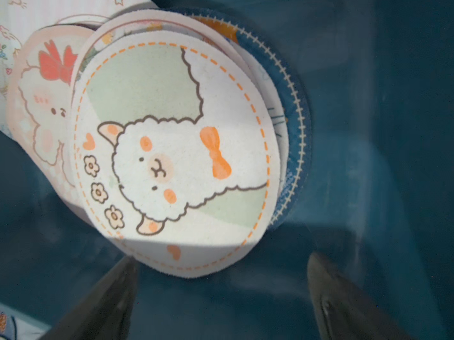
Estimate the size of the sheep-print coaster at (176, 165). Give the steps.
Physical size ~ 17.4 cm
Edges: (154, 31), (195, 277)
Size in pixels = sqrt((195 - 154)**2 + (277 - 31)**2) = 249 px
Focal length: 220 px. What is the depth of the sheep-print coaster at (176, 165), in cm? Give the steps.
Depth = focal length * physical size / size in pixels = 220 * 17.4 / 249 = 15.4 cm
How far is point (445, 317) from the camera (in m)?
0.08
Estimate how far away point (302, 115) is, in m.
0.15
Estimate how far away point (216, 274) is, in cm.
17.2
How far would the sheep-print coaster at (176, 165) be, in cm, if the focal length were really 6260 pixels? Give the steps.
Depth = focal length * physical size / size in pixels = 6260 * 17.4 / 249 = 437.4 cm
